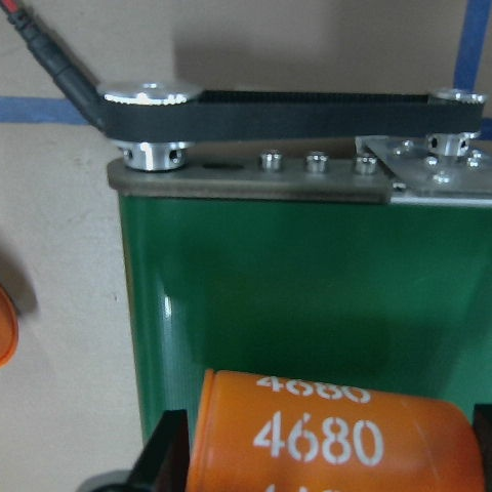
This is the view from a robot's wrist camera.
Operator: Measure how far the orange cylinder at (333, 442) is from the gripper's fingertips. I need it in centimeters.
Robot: ~3.3 cm
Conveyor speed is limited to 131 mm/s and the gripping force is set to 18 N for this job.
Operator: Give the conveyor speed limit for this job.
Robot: The conveyor speed limit is 131 mm/s.
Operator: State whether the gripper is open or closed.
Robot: Open, with its fingers apart
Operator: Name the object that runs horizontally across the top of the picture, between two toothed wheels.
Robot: It is a black drive belt looped around two metal pulleys.
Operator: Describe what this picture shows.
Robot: An orange cylinder printed with 4680 sits between dark gripper fingers at the bottom, in front of a green panel topped by a metal bar and a black belt on two pulleys, with blue lines on the pale surface behind.
